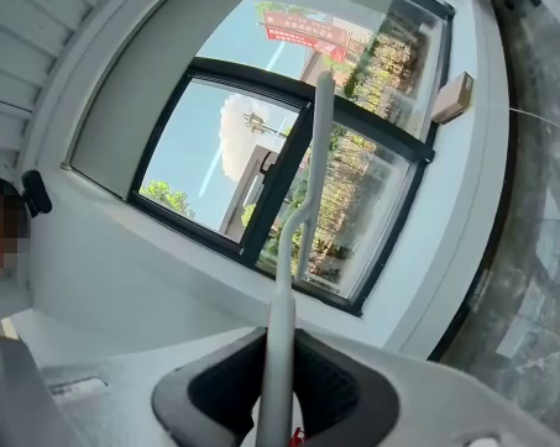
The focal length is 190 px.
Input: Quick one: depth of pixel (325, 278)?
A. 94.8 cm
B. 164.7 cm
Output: A.
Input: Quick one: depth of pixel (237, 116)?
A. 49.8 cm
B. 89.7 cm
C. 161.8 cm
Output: B.
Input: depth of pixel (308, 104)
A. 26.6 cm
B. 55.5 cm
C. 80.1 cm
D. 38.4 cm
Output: C.
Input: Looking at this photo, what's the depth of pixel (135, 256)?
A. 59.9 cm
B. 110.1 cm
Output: A.
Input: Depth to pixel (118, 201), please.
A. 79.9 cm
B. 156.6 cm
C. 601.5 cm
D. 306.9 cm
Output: A.
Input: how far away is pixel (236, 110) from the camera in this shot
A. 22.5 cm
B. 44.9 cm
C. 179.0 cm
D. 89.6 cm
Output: D.
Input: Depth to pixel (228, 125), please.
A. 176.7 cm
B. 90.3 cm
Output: B.
